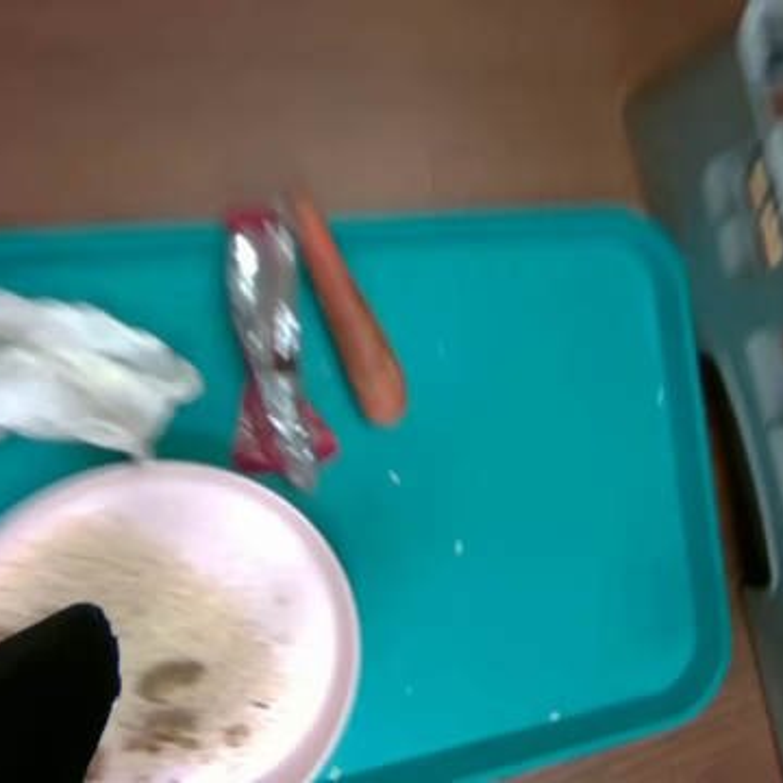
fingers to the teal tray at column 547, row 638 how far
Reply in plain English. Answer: It's 328 millimetres.
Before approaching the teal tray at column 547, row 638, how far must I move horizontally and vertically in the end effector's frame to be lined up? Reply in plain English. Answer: It's 53 millimetres right and 229 millimetres down in the gripper's frame.
